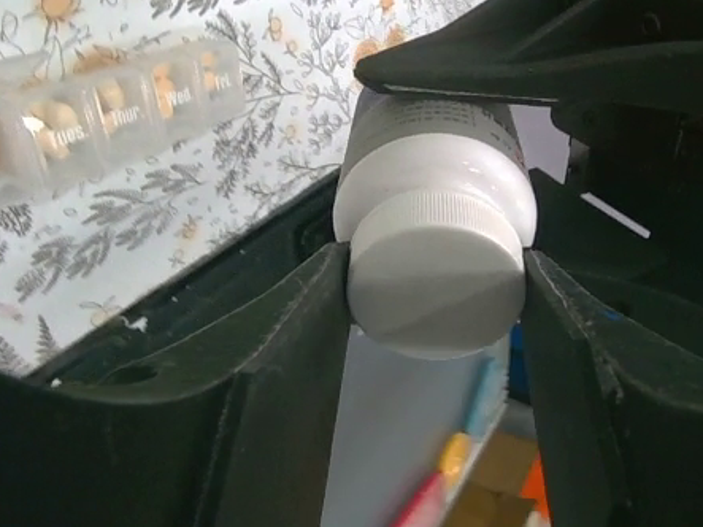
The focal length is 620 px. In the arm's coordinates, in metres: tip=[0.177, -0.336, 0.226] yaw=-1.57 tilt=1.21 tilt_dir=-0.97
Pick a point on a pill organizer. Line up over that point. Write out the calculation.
Pill organizer: pixel (27, 137)
Where the gripper would land: left of the image
Offset right in the image ~ 0.030 m
Offset up in the image ~ 0.004 m
Image right, in the arm's axes = (cos(yaw), sin(yaw)) = (cos(-1.57), sin(-1.57)) = (0.001, -1.000)
Image up, in the arm's axes = (-sin(yaw), cos(yaw)) = (1.000, 0.001)
Move = offset right * image right + offset up * image up = 0.030 * (0.001, -1.000) + 0.004 * (1.000, 0.001) = (0.004, -0.030) m
Target = tip + move = (0.177, -0.336) + (0.004, -0.030) = (0.181, -0.366) m
Length of the move = sqrt(0.004**2 + (-0.030)**2) = 0.030 m
Already lined up (within 0.02 m)? 0.030 >= 0.02, so no
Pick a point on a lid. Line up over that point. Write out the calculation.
Lid: pixel (437, 283)
Where the gripper would land: left of the image
Offset right in the image ~ -0.016 m (measured parallel to the ground, though from here the point appears right of the landing spot)
Offset up in the image ~ 0.004 m
Image right, in the arm's axes = (cos(yaw), sin(yaw)) = (cos(-1.57), sin(-1.57)) = (0.001, -1.000)
Image up, in the arm's axes = (-sin(yaw), cos(yaw)) = (1.000, 0.001)
Move = offset right * image right + offset up * image up = -0.016 * (0.001, -1.000) + 0.004 * (1.000, 0.001) = (0.004, 0.016) m
Target = tip + move = (0.177, -0.336) + (0.004, 0.016) = (0.181, -0.320) m
Length of the move = sqrt(0.004**2 + 0.016**2) = 0.016 m
Already lined up (within 0.02 m)? 0.016 < 0.02, so yes
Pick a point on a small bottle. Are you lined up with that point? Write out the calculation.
Small bottle: pixel (437, 205)
Where the gripper would land: left of the image
Offset right in the image ~ -0.015 m (measured parallel to the ground, though from here the point appears right of the landing spot)
Offset up in the image ~ 0.021 m
Image right, in the arm's axes = (cos(yaw), sin(yaw)) = (cos(-1.57), sin(-1.57)) = (0.001, -1.000)
Image up, in the arm's axes = (-sin(yaw), cos(yaw)) = (1.000, 0.001)
Move = offset right * image right + offset up * image up = -0.015 * (0.001, -1.000) + 0.021 * (1.000, 0.001) = (0.021, 0.015) m
Target = tip + move = (0.177, -0.336) + (0.021, 0.015) = (0.198, -0.321) m
Length of the move = sqrt(0.021**2 + 0.015**2) = 0.026 m
Lined up (within 0.02 m)? 0.026 >= 0.02, so no
